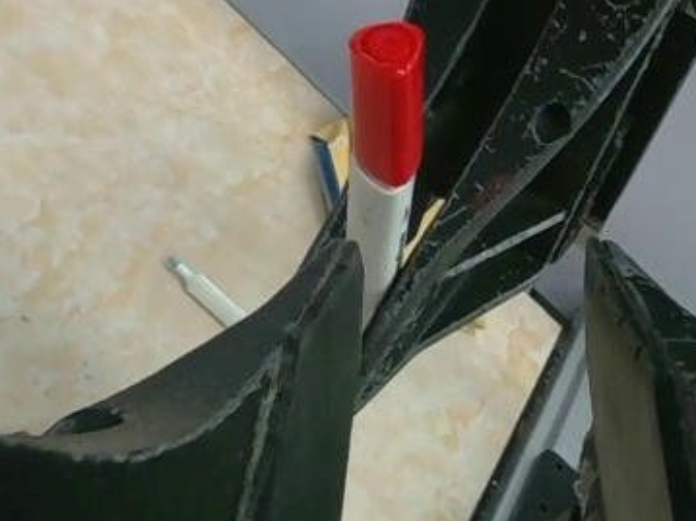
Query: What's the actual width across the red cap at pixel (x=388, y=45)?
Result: ~1.2 centimetres
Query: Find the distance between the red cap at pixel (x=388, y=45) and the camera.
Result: ~13.7 centimetres
